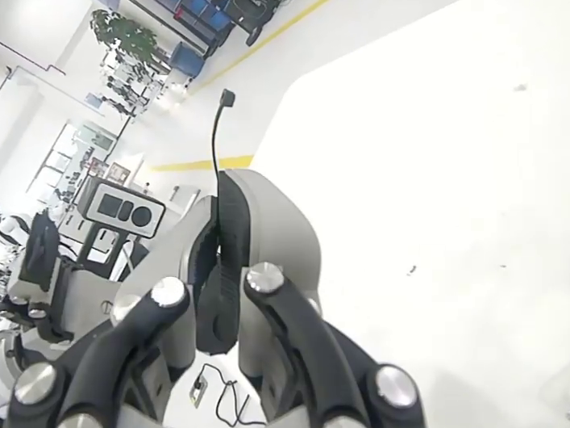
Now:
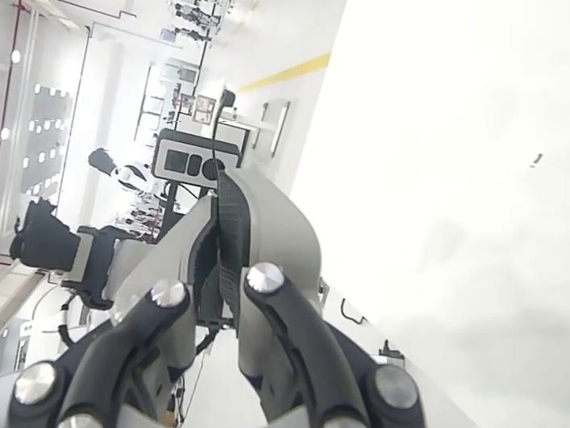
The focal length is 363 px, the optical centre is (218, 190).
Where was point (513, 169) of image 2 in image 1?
[398, 278]
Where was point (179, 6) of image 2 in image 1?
[111, 79]
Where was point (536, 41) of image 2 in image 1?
[415, 184]
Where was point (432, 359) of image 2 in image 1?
out of view
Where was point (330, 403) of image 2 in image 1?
on the gripper
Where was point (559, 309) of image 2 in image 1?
[432, 403]
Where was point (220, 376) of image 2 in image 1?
out of view
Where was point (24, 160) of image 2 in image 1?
out of view
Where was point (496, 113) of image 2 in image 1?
[387, 231]
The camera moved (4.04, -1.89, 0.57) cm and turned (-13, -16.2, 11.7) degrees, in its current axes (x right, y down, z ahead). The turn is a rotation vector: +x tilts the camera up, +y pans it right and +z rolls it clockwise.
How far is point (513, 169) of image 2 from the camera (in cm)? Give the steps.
In image 1: (398, 278)
Lens distortion: small
Corrected for the turn = (398, 278) rotated by (13, 16.2, -11.7) degrees = (555, 146)
Shift in x = 555 - 513 = 42 px
Pixels from centre = 555 - 218 = 337 px
Depth = (focal length * move right - pixels from centre * move ahead) / shift = (363 * 4.04 - 337 * 0.57) / 42 = (1466.52 - 192.09) / 42 = 1274.43 / 42 = 30.3 cm
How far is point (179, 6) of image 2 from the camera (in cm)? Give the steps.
In image 1: (111, 79)
Lens distortion: small
Corrected for the turn = (111, 79) rotated by (13, 16.2, -11.7) degrees = (182, 5)
Shift in x = 182 - 179 = 3 px, too small to triangulate
Estimated depth ~ 634.5 cm
